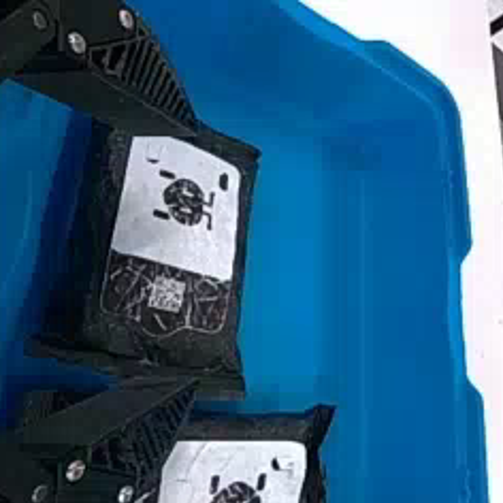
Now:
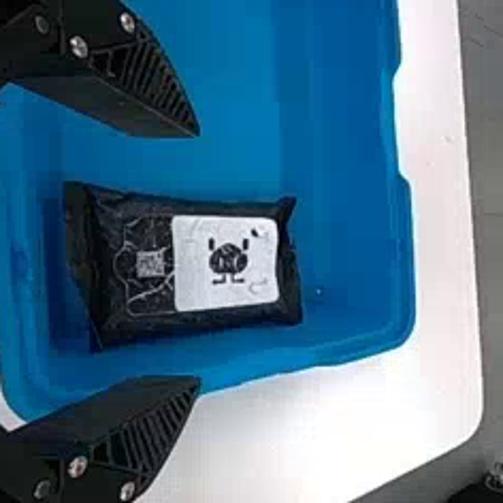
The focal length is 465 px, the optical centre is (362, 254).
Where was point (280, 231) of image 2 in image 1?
[309, 459]
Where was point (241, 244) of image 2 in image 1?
[256, 481]
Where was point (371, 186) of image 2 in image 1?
[431, 395]
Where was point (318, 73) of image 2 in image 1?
[368, 248]
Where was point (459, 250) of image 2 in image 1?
out of view
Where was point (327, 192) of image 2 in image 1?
[369, 394]
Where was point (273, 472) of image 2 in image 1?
out of view
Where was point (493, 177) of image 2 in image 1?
out of view
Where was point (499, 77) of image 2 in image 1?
out of view
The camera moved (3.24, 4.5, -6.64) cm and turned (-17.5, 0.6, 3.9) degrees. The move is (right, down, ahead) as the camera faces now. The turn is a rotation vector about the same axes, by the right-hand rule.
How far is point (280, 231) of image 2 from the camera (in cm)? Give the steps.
Same point in image 1: (309, 459)
Lens distortion: small
With the camera's turn undone = (309, 459) rotated by (17.5, -0.6, -3.9) degrees = (317, 308)
Disparity in y = 308 - 231 = 77 px
Pixels from centre = 308 - 254 = 54 px
Depth = (focal length * move down - pixels from centre * move ahead) / disparity = (465 * 4.5 - 54 * (-6.64)) / 77 = (2092.5 - (-358.56)) / 77 = 2451.06 / 77 = 31.8 cm
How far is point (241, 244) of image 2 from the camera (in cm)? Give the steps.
Same point in image 1: (256, 481)
Lens distortion: small
With the camera's turn undone = (256, 481) rotated by (17.5, -0.6, -3.9) degrees = (271, 330)
Disparity in y = 330 - 244 = 86 px
Pixels from centre = 330 - 254 = 76 px
Depth = (focal length * move down - pixels from centre * move ahead) / disparity = (465 * 4.5 - 76 * (-6.64)) / 86 = (2092.5 - (-504.64)) / 86 = 2597.14 / 86 = 30.2 cm
